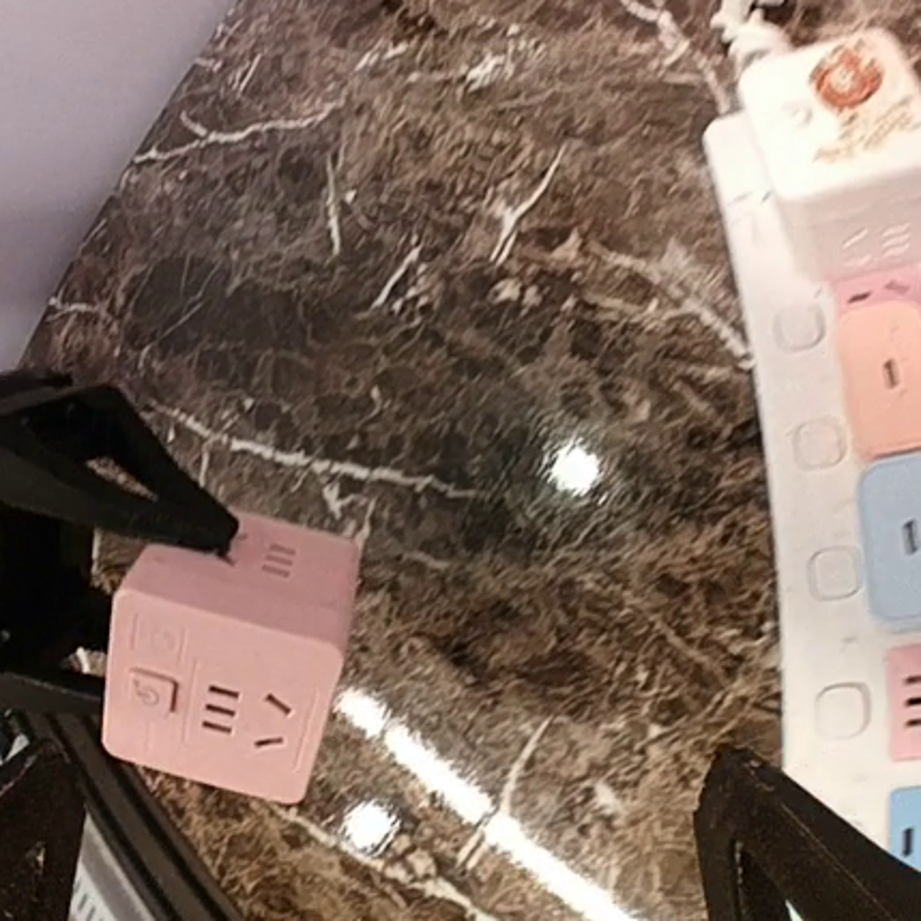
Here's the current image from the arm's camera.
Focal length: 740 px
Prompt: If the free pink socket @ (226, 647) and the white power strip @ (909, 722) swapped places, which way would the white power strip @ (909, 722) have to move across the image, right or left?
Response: Left.

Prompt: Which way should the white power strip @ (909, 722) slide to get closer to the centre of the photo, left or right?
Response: Left.

